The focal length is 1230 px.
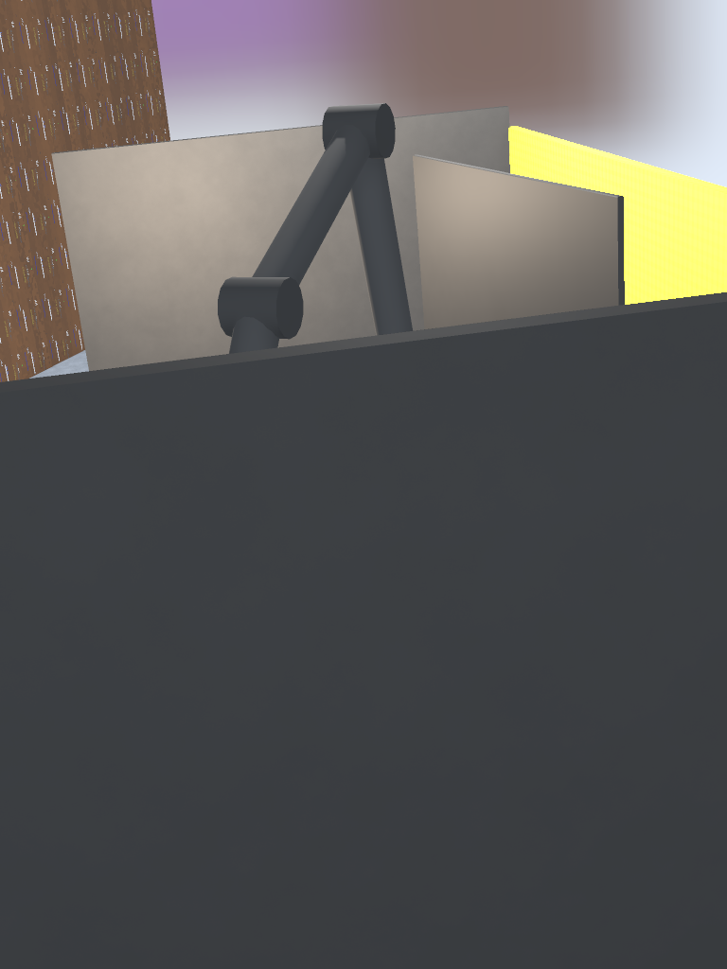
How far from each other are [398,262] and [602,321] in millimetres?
858

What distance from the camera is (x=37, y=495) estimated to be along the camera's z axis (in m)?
0.637

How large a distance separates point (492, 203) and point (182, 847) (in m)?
1.116

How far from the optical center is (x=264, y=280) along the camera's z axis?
1217mm

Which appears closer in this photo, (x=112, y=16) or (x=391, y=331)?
(x=391, y=331)

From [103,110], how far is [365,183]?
4.543 m

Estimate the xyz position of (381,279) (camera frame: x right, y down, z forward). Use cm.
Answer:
(2.1, -24.7, 148.6)

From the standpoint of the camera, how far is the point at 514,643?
71.3 centimetres

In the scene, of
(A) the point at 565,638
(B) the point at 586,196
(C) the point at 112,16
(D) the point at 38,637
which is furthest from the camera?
(C) the point at 112,16

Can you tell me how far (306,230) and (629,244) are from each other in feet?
2.173

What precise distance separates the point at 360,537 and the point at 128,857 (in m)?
0.238

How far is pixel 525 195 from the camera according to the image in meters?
1.543

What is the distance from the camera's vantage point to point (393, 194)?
2.319m

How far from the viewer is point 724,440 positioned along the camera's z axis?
689mm

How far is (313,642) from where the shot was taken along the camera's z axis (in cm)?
69.2

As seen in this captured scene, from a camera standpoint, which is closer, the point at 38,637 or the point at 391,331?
the point at 38,637

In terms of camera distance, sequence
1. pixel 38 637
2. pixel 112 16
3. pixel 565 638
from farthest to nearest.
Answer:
pixel 112 16, pixel 565 638, pixel 38 637

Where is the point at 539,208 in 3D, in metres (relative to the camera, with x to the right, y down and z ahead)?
(0.216, -0.339, 1.518)

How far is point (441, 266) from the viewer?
1837 millimetres

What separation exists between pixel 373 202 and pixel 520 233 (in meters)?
0.238

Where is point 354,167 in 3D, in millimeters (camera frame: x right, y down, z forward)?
(-10, -348, 1356)

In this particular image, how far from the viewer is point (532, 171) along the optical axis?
7.202ft

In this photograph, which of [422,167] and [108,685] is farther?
[422,167]
